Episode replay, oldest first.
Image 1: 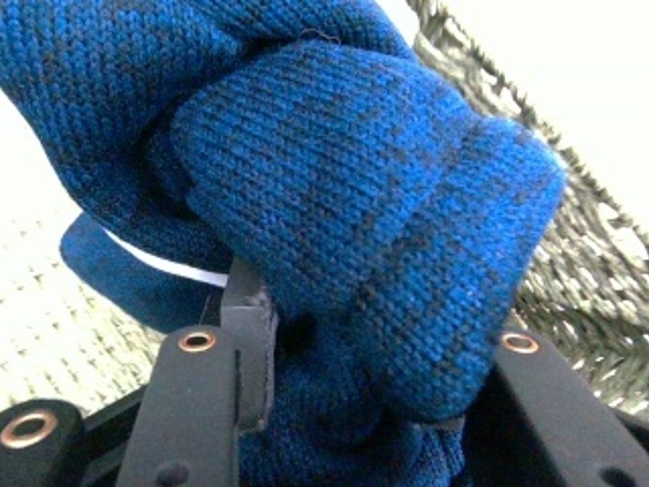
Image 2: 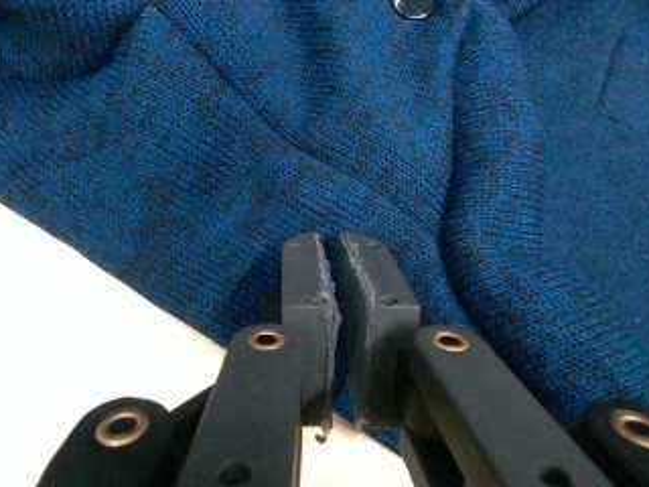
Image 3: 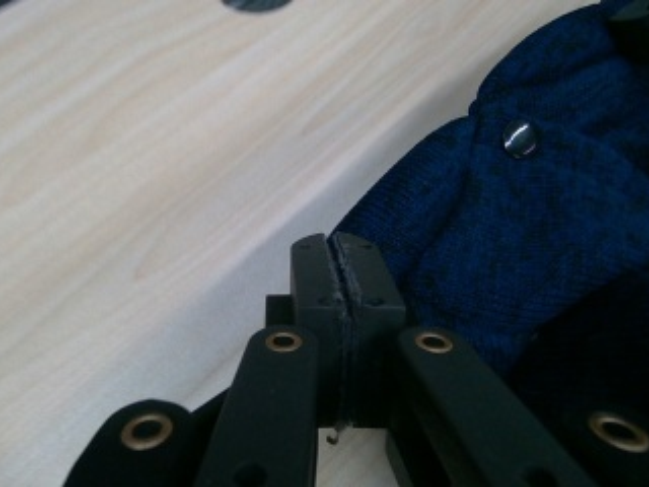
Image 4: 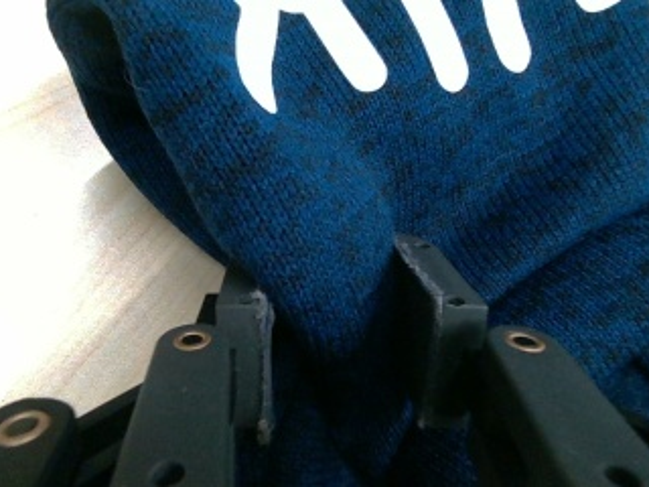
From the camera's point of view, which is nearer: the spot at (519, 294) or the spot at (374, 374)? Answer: The spot at (374, 374).
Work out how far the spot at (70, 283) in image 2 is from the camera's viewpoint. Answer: Around 11.3 cm.
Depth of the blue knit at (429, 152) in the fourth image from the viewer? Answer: Around 11.1 cm.
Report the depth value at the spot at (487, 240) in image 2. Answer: Around 11.6 cm.
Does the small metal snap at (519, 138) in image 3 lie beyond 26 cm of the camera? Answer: No.
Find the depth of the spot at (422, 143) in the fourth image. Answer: Around 11.0 cm.
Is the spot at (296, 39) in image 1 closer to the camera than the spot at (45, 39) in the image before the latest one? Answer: Yes.
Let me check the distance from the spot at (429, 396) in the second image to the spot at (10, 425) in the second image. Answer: Around 11.3 cm.
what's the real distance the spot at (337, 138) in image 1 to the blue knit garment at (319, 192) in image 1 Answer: Around 0.9 cm.
